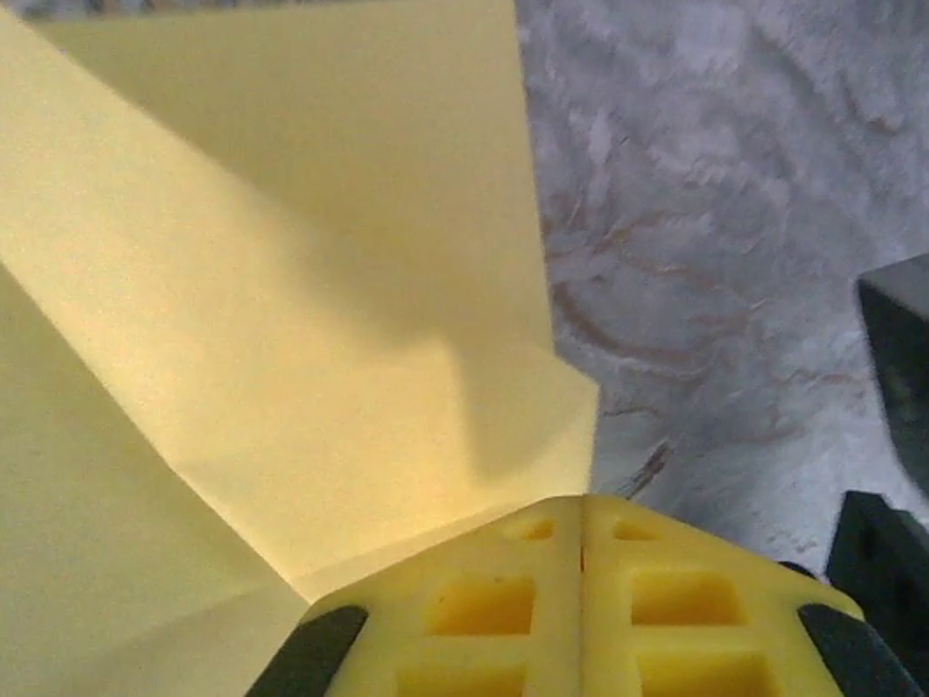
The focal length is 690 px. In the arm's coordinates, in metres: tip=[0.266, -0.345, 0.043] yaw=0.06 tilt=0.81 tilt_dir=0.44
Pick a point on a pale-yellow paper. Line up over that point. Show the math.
Pale-yellow paper: pixel (280, 372)
Where the gripper would land: (469, 474)
Error right in the picture ≈ -0.028 m
Error up in the picture ≈ 0.023 m
Picture right, in the arm's axes = (cos(yaw), sin(yaw)) = (cos(0.06), sin(0.06)) = (0.998, 0.060)
Picture up, in the arm's axes = (-sin(yaw), cos(yaw)) = (-0.060, 0.998)
Move = error right * picture right + error up * picture up = -0.028 * (0.998, 0.060) + 0.023 * (-0.060, 0.998) = (-0.029, 0.021) m
Target = tip + move = (0.266, -0.345) + (-0.029, 0.021) = (0.237, -0.324) m
Length of the move = sqrt((-0.029)^2 + 0.021^2) = 0.036 m
Already lined up (within 0.02 m)? 0.036 >= 0.02, so no
